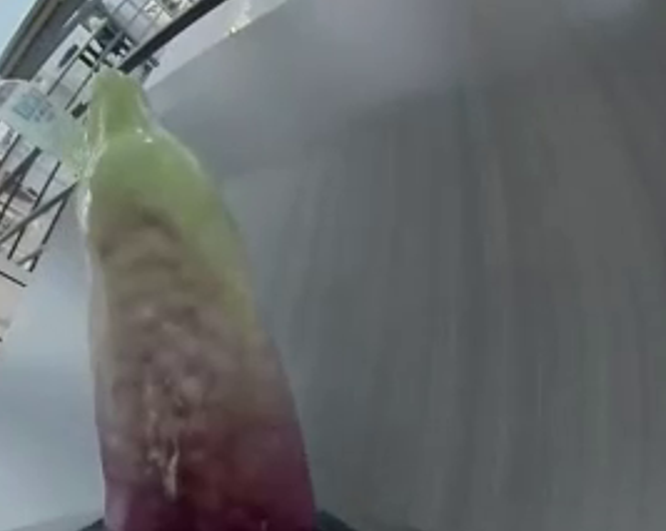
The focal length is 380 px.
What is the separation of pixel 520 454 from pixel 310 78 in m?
0.325

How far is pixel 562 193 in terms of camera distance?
7.10 inches

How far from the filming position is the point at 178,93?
1.608ft

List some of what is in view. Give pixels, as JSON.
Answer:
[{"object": "eggplant", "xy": [188, 529]}]

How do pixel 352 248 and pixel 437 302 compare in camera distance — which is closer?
pixel 437 302

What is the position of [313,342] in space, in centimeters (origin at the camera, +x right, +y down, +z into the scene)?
(-0.9, 4.0, 19.4)

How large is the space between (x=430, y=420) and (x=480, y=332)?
43 mm

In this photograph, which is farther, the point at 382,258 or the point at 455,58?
the point at 455,58

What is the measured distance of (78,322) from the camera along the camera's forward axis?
1.026ft

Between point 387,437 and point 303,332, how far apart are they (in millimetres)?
72

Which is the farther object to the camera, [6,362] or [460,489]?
[6,362]

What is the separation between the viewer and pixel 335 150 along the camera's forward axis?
267 mm

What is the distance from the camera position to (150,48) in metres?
0.683

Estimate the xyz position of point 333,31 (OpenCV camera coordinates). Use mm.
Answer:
(9, -236, 367)

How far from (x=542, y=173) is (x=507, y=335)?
0.088 metres

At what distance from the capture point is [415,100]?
0.258 metres

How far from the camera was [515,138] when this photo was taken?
0.208 metres

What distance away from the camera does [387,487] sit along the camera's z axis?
140 mm
